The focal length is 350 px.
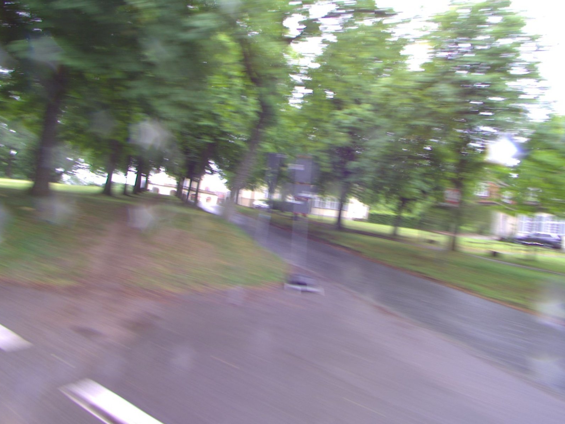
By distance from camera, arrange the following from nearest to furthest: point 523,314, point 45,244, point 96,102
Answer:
point 45,244
point 523,314
point 96,102

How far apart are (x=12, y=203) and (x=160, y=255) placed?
3990 millimetres

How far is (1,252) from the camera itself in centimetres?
650

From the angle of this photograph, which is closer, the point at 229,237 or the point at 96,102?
the point at 229,237

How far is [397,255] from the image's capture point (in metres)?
15.8

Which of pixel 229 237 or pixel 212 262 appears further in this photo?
pixel 229 237

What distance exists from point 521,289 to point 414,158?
805 centimetres

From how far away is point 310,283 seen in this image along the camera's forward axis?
757cm

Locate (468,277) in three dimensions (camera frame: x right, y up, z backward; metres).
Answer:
(6.51, -2.23, -11.81)

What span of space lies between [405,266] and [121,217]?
1074 centimetres

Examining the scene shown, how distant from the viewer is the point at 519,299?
9536 mm

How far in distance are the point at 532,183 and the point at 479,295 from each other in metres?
11.5

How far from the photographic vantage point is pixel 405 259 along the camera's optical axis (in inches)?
591

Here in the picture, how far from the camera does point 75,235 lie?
24.5 feet

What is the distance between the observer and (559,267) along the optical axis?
14.9 m

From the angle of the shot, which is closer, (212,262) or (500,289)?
(212,262)

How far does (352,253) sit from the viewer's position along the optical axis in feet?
57.9

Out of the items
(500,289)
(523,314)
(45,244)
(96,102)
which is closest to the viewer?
(45,244)

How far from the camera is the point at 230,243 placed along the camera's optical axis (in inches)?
357

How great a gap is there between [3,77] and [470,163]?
58.6 feet

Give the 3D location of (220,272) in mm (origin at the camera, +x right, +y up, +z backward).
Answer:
(-1354, -1271, -7663)

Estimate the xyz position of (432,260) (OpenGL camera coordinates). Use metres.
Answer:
(6.18, -1.92, -13.98)

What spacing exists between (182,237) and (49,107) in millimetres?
4957
